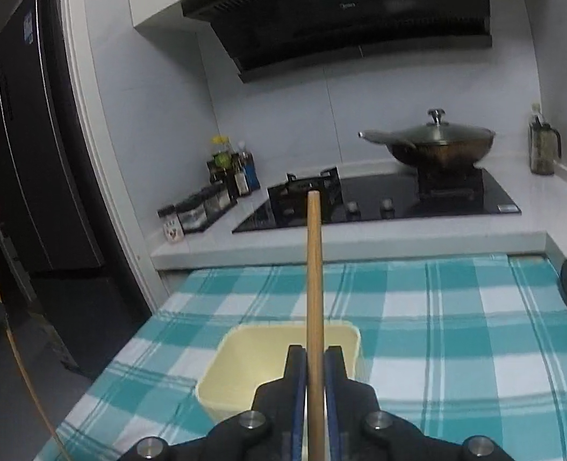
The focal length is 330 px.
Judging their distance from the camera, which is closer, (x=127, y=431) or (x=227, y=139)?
(x=127, y=431)

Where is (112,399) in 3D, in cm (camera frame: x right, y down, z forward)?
(-31.6, 28.9, 47.7)

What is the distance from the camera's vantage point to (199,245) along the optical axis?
35.45 inches

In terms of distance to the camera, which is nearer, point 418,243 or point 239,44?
point 418,243

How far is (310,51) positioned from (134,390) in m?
1.084

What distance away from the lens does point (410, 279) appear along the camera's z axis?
1.972 ft

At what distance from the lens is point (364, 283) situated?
630 millimetres

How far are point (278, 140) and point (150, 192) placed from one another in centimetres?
55.8

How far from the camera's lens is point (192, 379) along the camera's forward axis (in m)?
0.494

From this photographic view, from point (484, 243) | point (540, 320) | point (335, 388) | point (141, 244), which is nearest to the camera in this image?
point (335, 388)

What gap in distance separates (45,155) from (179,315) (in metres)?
0.746

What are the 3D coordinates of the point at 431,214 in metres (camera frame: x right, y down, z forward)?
(0.345, -0.042, 0.719)

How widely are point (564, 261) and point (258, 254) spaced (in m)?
0.667

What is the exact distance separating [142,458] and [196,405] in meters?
0.445

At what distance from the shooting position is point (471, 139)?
27.28 inches

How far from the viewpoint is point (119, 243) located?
2.863 feet

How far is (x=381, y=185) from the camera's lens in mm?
1009

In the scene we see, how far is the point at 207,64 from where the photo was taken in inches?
48.86

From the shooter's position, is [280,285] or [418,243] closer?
[418,243]

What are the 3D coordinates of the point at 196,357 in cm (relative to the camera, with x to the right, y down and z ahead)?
(-16.0, 22.3, 54.5)

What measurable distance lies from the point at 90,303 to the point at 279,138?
38.62 inches

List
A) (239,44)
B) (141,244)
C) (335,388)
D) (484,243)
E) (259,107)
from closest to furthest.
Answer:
(335,388), (484,243), (141,244), (239,44), (259,107)

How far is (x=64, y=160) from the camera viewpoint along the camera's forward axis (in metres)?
0.840
